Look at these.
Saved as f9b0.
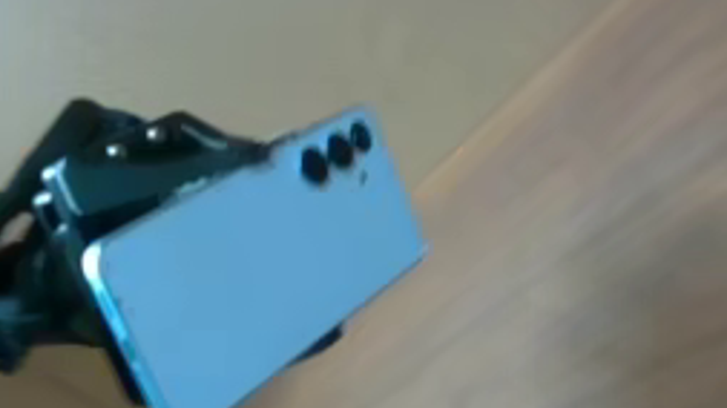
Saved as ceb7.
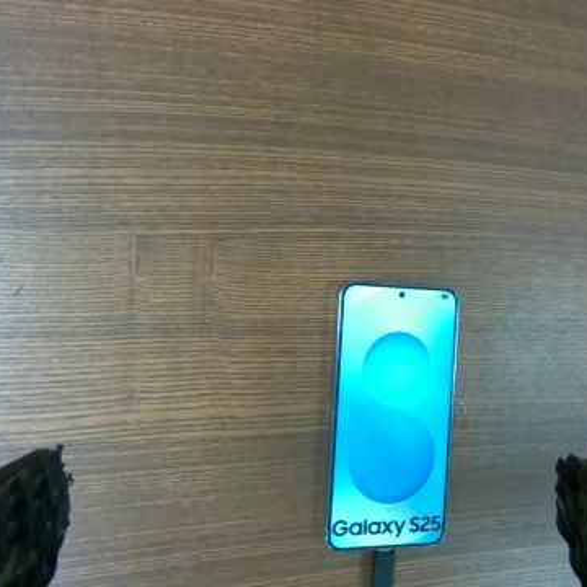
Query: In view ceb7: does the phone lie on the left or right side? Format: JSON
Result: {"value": "right"}
